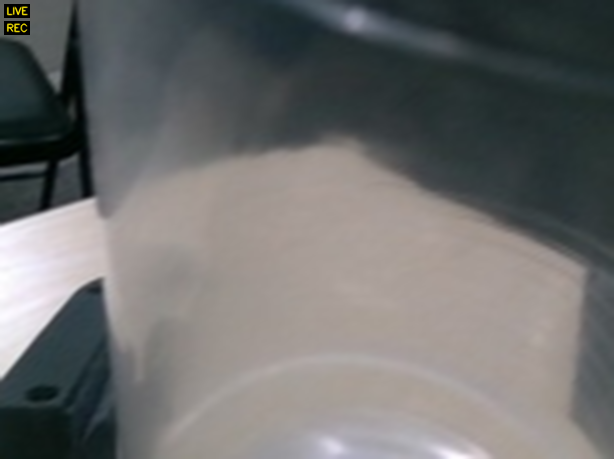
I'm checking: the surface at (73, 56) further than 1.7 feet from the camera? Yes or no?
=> yes
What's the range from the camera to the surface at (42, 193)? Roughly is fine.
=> 5 feet
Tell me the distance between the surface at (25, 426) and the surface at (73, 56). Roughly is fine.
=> 4 feet
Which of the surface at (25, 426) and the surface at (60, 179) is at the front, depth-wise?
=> the surface at (25, 426)
